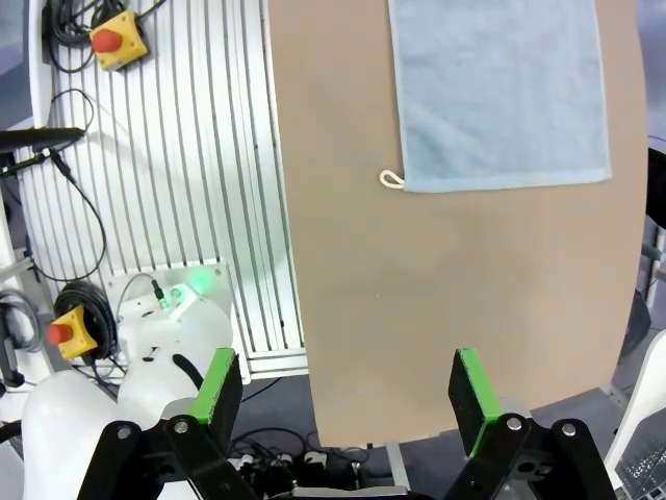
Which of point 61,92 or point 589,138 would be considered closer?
point 589,138

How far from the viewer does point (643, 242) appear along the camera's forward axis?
4.919ft

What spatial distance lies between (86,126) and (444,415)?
78.7 cm

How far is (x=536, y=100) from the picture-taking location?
0.431m

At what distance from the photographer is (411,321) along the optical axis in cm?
51.5

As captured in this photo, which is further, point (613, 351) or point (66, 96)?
point (613, 351)

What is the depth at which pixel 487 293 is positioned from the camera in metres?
0.511

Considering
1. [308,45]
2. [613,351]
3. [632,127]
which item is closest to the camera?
[308,45]

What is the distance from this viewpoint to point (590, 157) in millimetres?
458

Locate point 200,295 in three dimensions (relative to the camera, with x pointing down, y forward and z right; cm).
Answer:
(6.4, 61.2, -22.9)

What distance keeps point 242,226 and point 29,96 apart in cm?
46.1

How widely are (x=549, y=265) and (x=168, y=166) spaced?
24.38 inches

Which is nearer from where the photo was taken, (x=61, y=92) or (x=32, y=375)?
(x=61, y=92)

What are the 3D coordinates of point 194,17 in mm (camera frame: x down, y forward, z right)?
(-387, 491, -228)

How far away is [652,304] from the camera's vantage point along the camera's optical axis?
5.348ft

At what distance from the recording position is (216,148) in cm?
55.9

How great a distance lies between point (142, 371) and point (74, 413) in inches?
6.59

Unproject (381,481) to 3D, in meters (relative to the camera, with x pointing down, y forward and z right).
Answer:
(1.149, 1.695, 0.236)

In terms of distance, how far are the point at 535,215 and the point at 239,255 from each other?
46.4cm

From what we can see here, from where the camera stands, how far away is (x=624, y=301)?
0.543 meters

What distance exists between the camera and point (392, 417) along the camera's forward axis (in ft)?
1.854

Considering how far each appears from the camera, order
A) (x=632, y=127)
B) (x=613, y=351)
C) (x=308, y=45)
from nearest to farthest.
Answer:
1. (x=308, y=45)
2. (x=632, y=127)
3. (x=613, y=351)

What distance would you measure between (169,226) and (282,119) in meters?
0.295
